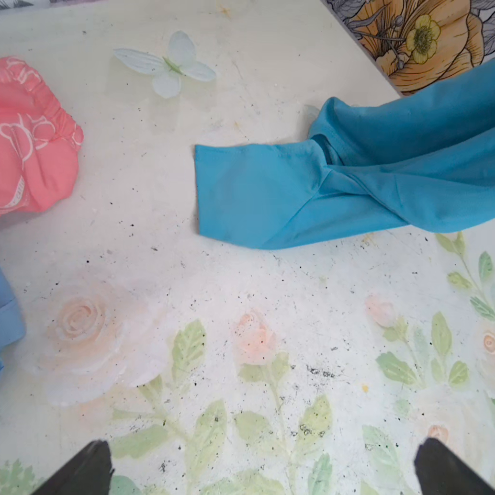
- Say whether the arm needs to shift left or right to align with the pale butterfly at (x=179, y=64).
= left
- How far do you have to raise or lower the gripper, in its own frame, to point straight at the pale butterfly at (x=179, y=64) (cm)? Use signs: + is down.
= -13.0
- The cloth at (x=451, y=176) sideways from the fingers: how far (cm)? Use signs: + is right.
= 18.2
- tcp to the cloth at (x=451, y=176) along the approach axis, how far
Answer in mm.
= 256
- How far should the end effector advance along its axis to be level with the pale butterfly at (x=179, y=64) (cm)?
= 41.6
